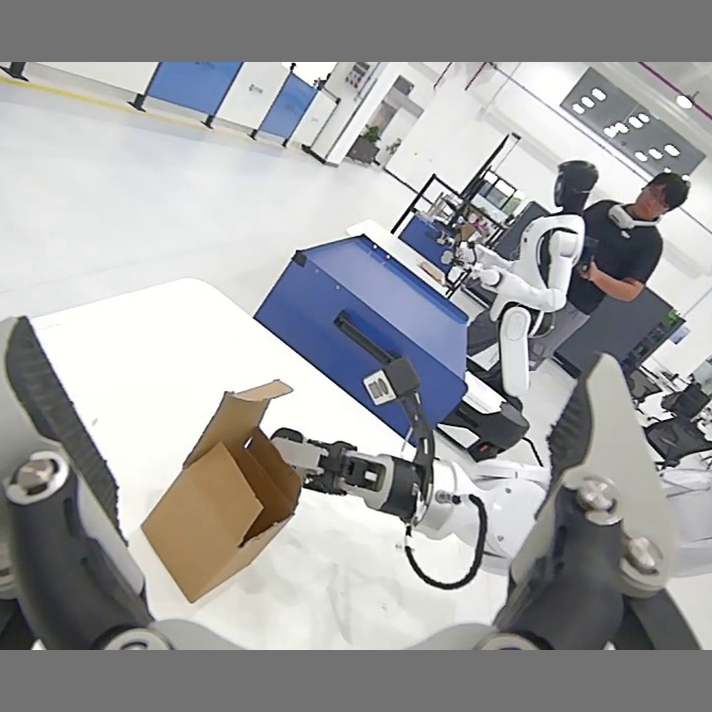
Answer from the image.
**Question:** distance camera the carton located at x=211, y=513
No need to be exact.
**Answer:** 0.4 meters

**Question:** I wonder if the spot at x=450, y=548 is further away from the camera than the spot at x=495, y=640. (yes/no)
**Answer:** Yes

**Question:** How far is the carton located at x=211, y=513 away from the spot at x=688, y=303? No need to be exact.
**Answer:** 7.6 meters

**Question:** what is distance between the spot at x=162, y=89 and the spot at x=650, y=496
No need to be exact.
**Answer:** 5.3 meters

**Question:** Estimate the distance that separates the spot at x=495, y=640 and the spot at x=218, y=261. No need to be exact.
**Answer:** 2.9 meters

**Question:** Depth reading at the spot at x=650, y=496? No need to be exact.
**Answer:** 0.1 meters

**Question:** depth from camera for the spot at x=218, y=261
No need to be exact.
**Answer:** 2.8 meters

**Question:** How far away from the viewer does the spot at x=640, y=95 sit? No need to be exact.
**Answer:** 6.4 meters

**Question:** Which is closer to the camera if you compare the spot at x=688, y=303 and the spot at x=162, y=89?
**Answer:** The spot at x=162, y=89

